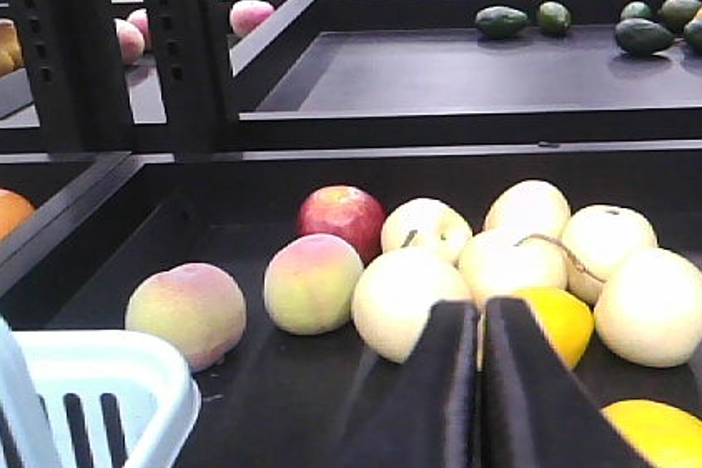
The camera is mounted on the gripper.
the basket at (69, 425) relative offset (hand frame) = Left by 0.178 meters / down by 0.174 meters / forward by 0.202 meters.
